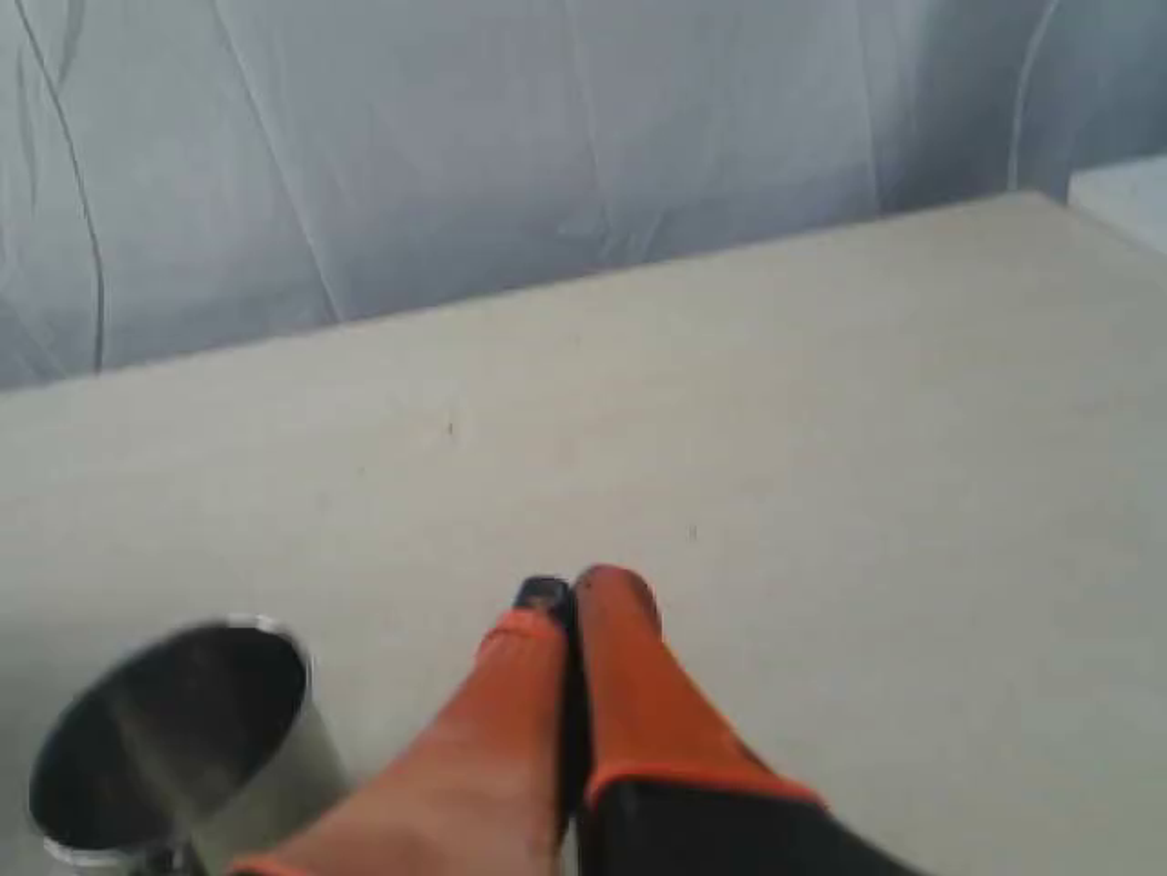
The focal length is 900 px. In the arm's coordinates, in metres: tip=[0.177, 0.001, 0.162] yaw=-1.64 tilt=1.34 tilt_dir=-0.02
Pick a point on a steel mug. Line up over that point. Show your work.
Steel mug: pixel (175, 741)
Spot straight below the gripper: below the image
Gap right in the image ~ -0.167 m
Gap up in the image ~ 0.111 m
Image right, in the arm's axes = (cos(yaw), sin(yaw)) = (cos(-1.64), sin(-1.64)) = (-0.069, -0.998)
Image up, in the arm's axes = (-sin(yaw), cos(yaw)) = (0.998, -0.069)
Move = gap right * image right + gap up * image up = -0.167 * (-0.069, -0.998) + 0.111 * (0.998, -0.069) = (0.122, 0.159) m
Goal = tip + move = (0.177, 0.001) + (0.122, 0.159) = (0.299, 0.160) m
Distance to move = sqrt(0.122**2 + 0.159**2) = 0.200 m
Lined up to begin with (within 0.02 m)? 0.200 >= 0.02, so no
